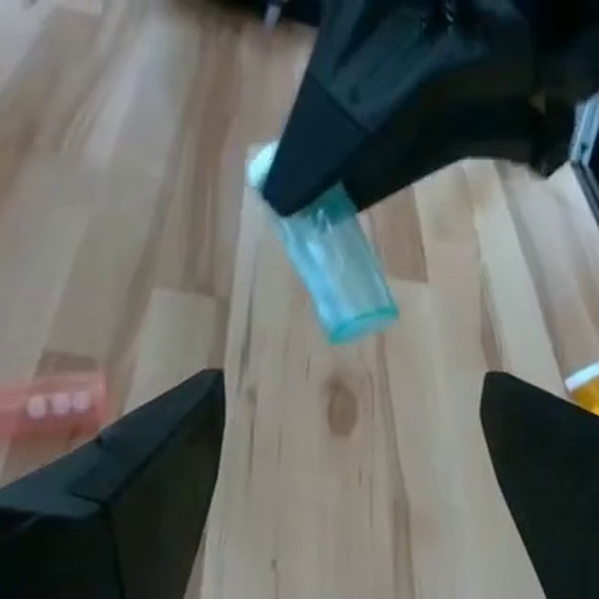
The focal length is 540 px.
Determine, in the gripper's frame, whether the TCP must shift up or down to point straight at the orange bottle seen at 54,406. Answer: down
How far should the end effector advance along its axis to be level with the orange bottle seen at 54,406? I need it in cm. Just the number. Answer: 11.4
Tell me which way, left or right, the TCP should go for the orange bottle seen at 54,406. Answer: left
